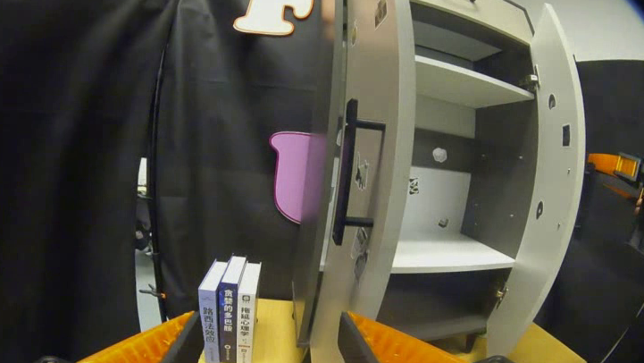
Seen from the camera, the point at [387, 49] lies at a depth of 24 cm.
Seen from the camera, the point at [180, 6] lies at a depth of 62 cm.
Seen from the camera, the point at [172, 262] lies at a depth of 72 cm.
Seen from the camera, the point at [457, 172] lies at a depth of 80 cm.
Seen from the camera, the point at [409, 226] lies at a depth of 79 cm.
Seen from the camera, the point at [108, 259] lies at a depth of 56 cm.
